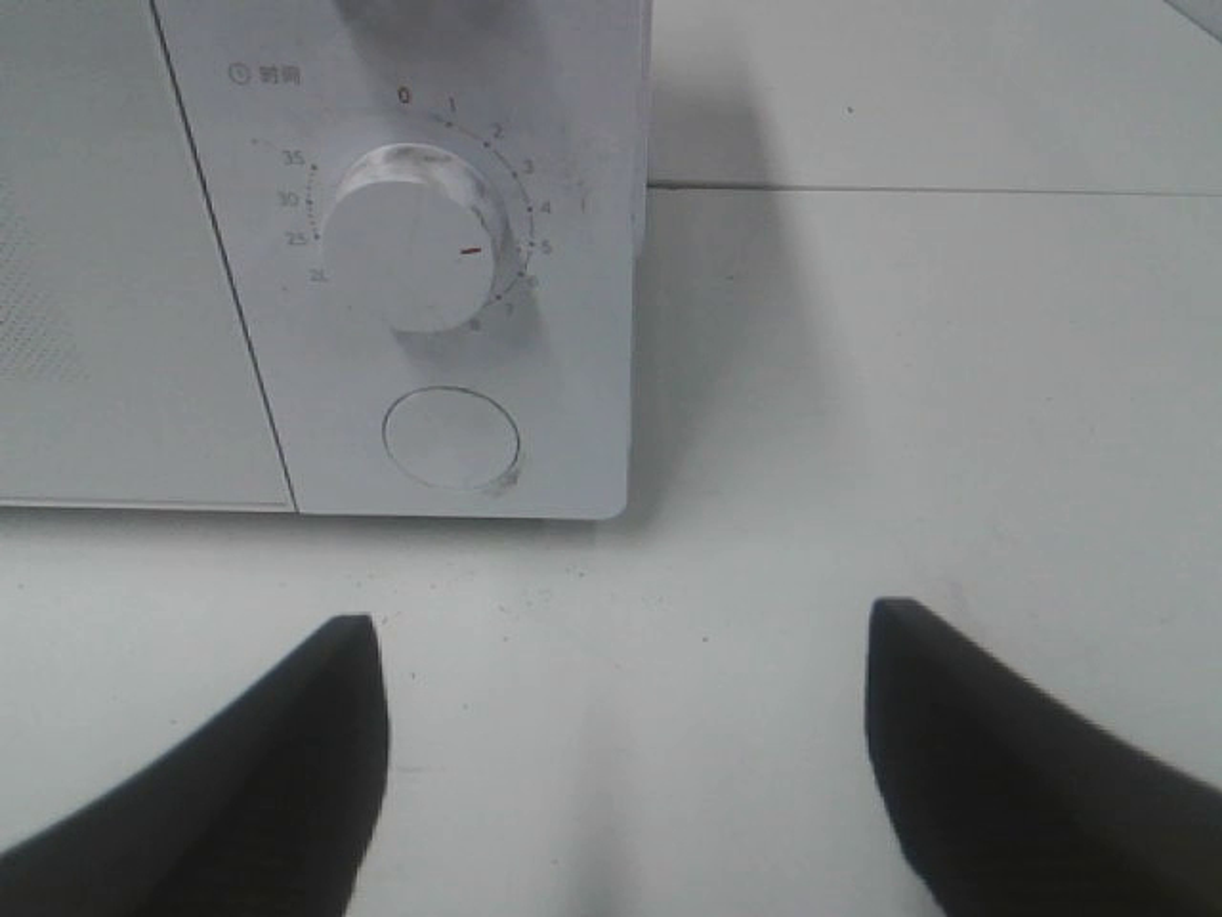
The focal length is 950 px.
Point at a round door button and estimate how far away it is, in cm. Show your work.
Position in the image: (451, 438)
Opposite edges: (384, 439), (518, 439)
Size in the image = 518 - 384 = 134 px
Actual size ≈ 3.5 cm
Distance from the camera = focal length · actual size / size in the image = 950 · 3.5 / 134 = 24.8 cm
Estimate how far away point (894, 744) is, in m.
0.114
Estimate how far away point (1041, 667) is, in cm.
26.0
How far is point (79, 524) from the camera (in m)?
0.275
